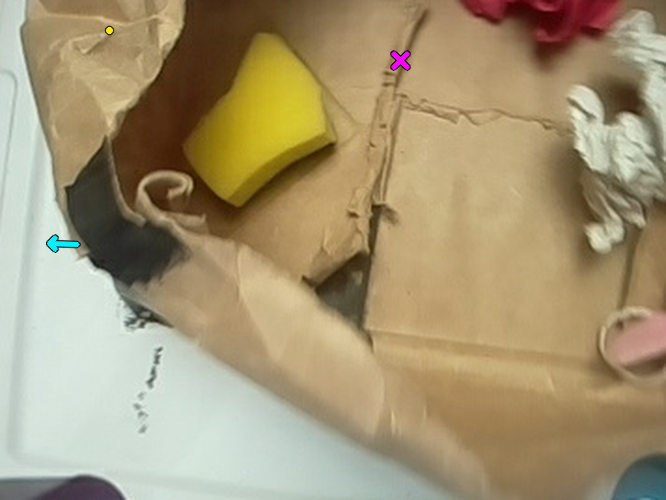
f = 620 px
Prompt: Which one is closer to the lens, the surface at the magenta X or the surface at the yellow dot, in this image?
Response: the surface at the yellow dot

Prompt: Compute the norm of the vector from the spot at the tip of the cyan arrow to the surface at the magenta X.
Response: 0.163 m

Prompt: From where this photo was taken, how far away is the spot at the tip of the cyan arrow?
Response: 0.260 m

